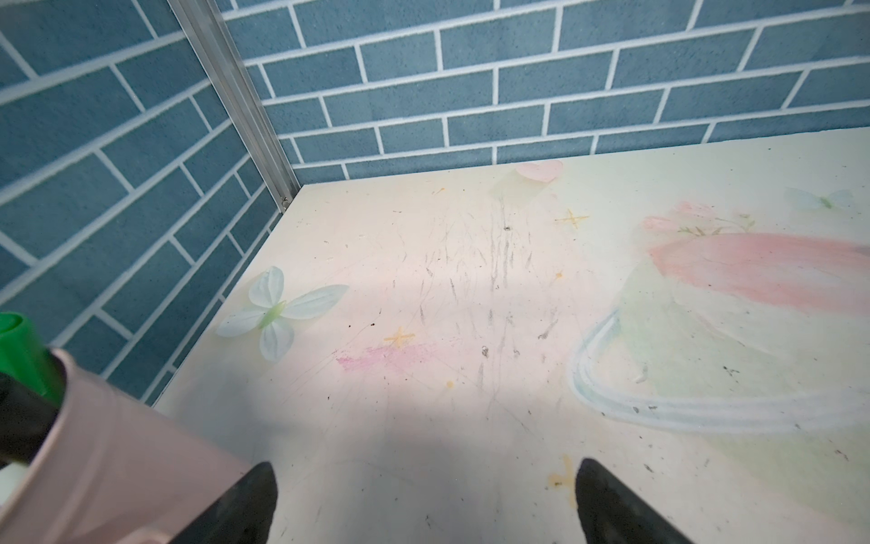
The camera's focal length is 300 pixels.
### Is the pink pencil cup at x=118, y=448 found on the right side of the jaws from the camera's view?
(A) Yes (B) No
(B)

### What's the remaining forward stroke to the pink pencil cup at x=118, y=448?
0.3 in

